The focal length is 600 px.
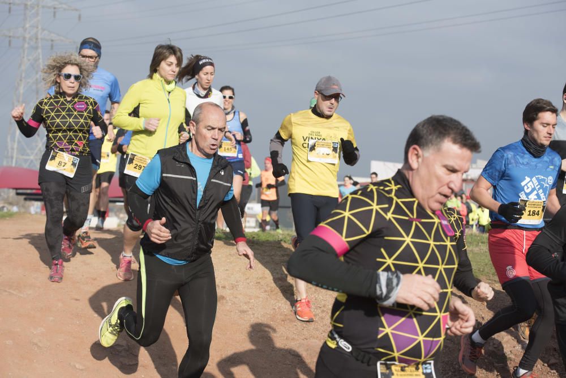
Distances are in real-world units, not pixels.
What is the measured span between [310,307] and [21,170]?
2845cm

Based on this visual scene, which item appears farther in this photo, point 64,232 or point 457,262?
point 64,232

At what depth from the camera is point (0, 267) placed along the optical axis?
24.0ft

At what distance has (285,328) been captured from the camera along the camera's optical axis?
693 cm

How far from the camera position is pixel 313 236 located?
2645mm

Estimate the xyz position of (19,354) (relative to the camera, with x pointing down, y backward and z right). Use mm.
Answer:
(1471, -5367, -2346)

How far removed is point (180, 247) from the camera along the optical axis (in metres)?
4.60

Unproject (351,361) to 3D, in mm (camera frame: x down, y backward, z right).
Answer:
(784, -2748, 313)

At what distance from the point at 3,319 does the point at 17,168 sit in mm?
28448

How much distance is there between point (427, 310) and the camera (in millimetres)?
2721

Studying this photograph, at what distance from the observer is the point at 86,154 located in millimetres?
7152

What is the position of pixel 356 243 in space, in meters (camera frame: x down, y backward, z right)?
(0.25, -2.72, 0.33)

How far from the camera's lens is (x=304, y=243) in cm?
263

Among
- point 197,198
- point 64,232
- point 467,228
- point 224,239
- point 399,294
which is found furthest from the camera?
point 467,228

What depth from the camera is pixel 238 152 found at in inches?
347

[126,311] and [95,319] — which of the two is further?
[95,319]

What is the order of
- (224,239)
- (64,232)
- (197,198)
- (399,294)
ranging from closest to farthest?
(399,294) < (197,198) < (64,232) < (224,239)

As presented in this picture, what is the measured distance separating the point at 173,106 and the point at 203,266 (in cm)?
282

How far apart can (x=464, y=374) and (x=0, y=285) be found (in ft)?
17.0

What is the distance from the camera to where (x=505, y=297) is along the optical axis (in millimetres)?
7906

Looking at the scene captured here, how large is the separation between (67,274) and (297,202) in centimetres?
301

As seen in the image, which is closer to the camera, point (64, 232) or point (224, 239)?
point (64, 232)

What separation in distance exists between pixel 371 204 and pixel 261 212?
14.2 metres
